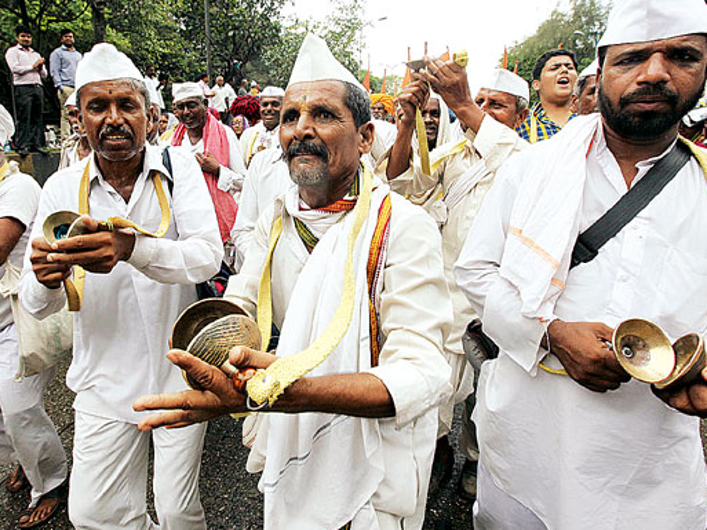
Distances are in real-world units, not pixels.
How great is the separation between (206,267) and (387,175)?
1447mm

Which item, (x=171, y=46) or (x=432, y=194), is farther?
(x=171, y=46)

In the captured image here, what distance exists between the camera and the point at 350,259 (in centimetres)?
149

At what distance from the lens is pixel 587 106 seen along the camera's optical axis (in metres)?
3.45

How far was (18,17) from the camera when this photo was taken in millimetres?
12558

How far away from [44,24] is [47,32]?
0.22 metres

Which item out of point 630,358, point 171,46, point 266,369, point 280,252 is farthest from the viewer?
point 171,46

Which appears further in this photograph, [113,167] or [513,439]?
[113,167]

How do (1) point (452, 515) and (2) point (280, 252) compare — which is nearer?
(2) point (280, 252)

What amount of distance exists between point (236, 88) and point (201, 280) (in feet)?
90.0

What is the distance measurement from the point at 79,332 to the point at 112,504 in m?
0.79

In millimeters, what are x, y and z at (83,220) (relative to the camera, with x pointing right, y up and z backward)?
(-931, 152, -1619)

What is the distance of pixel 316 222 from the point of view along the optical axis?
1786 millimetres

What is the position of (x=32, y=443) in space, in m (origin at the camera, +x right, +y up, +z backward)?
(-1.82, -1.01, -2.65)

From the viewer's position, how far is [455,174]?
3.16 m

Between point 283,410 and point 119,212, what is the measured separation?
5.05ft

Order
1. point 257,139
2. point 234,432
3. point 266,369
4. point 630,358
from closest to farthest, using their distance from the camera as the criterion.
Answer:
point 266,369
point 630,358
point 234,432
point 257,139

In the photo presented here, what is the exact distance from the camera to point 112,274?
2.18 m

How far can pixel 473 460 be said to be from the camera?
3.15 metres

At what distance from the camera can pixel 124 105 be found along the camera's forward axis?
220 cm

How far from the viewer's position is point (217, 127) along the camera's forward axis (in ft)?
16.5

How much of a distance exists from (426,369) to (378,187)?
0.68 m

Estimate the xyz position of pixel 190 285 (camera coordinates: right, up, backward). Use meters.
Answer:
(-0.80, -0.10, -2.37)
